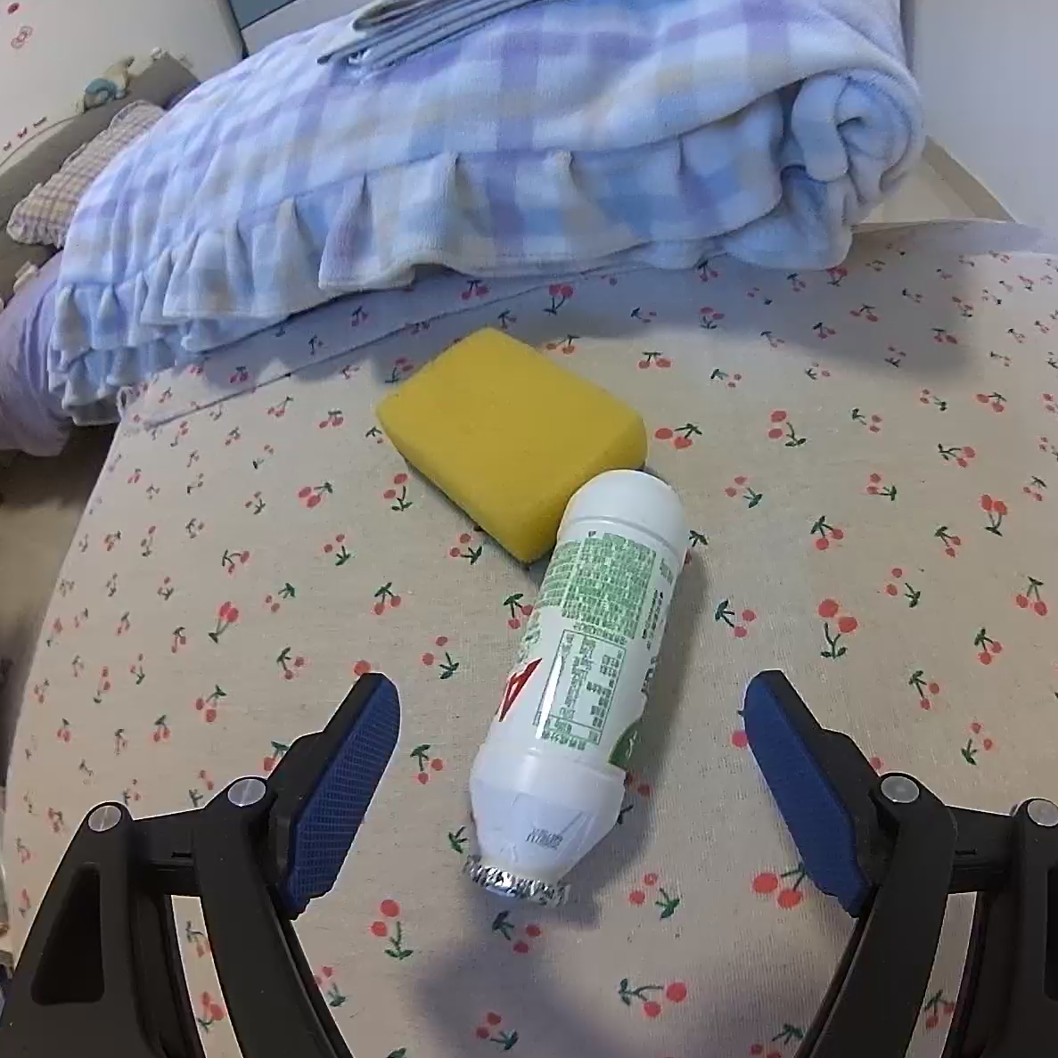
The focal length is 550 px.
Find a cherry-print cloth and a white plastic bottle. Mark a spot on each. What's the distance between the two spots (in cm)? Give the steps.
Cherry-print cloth: at (970, 551), depth ≈ 15.6 cm
White plastic bottle: at (583, 675), depth ≈ 12.2 cm
Gap across the image ≈ 13.8 cm
Depth gap = 15.6 - 12.2 = 3.4 cm
Straight-line distance = sqrt(gap across the image^2 + depth gap^2) = sqrt(13.8^2 + 3.4^2) = 14.2 cm
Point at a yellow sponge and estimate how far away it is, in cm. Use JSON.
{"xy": [510, 434], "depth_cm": 17.5}
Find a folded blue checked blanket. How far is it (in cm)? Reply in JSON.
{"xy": [499, 131], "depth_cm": 18.1}
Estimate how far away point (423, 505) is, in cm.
20.3
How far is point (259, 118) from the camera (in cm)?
20.2
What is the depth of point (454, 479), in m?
0.171
